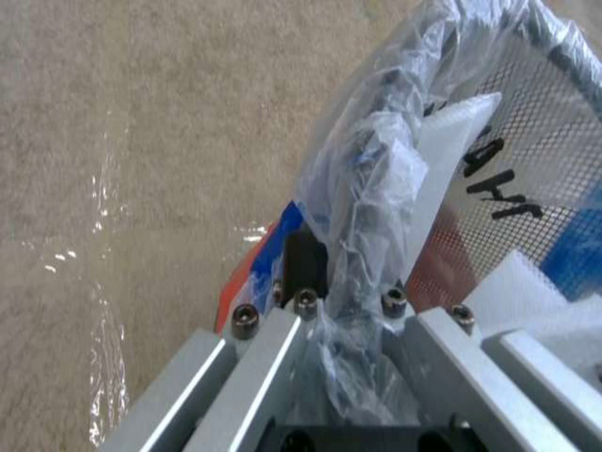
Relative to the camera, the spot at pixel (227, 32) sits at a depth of 55.4 centimeters.
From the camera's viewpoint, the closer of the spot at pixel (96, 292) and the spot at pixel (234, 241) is the spot at pixel (96, 292).
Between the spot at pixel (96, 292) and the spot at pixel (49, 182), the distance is 12.4 centimeters.
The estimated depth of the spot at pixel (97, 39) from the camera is 46.2 centimeters.
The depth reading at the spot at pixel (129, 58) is 47.1 centimeters.
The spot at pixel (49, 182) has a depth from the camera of 38.0 centimeters.
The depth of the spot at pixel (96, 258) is 37.3 centimeters.
